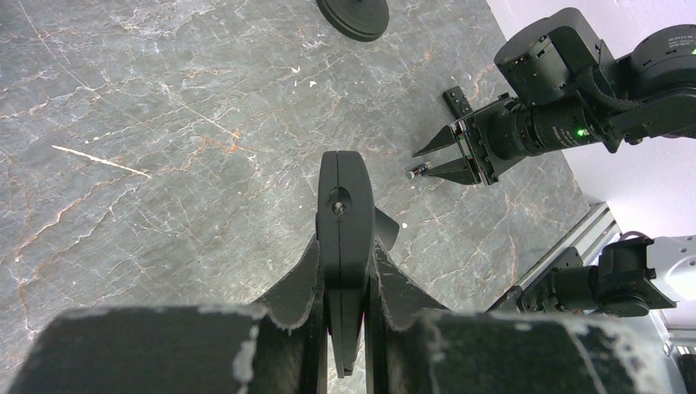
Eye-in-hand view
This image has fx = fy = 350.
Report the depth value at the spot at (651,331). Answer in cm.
~68.4 centimeters.

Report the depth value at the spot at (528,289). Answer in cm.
~51.6 centimeters.

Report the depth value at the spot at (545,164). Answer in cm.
~65.3 centimeters.

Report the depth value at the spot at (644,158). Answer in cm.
~66.2 centimeters.

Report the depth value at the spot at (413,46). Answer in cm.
~54.5 centimeters.

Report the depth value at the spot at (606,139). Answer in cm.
~30.4 centimeters.

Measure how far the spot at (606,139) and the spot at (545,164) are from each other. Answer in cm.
~37.4 centimeters.

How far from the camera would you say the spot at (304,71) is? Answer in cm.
~41.9 centimeters.

